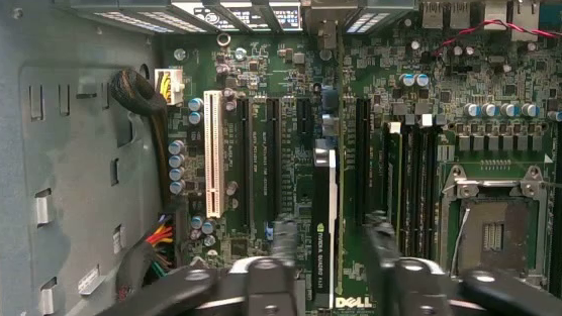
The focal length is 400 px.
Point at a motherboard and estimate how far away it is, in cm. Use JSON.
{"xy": [404, 126], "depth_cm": 26.3}
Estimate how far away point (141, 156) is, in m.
0.252
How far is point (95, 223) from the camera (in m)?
0.200
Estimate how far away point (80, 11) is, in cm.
17.2
